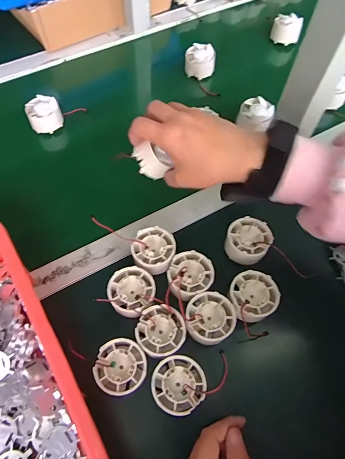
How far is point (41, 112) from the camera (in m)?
0.507
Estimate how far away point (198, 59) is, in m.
0.562
